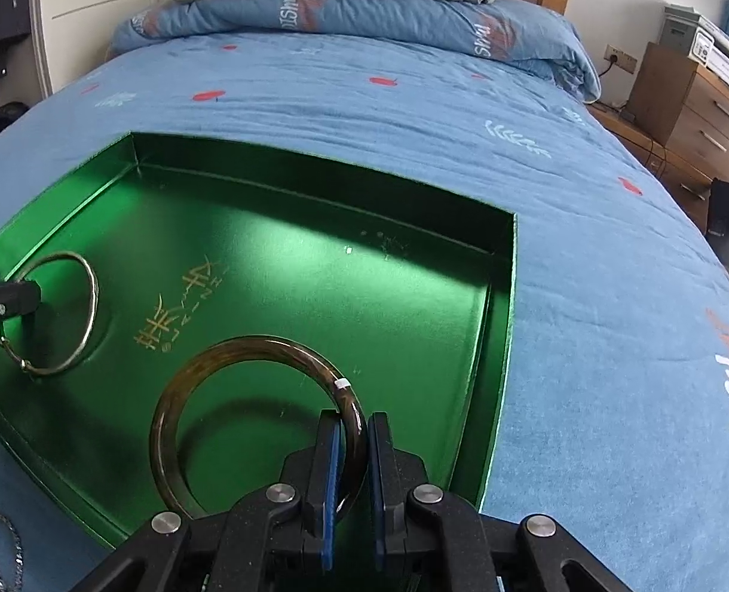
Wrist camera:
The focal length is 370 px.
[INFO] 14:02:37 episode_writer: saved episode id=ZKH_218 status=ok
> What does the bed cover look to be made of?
soft fabric, probably cotton
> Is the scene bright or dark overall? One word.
bright
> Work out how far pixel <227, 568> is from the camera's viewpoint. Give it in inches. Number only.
1.8
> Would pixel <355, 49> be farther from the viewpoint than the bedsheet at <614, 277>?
yes
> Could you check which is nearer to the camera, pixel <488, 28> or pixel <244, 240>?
pixel <244, 240>
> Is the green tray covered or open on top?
open on top
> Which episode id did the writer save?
The saved episode id is ZKH_218.
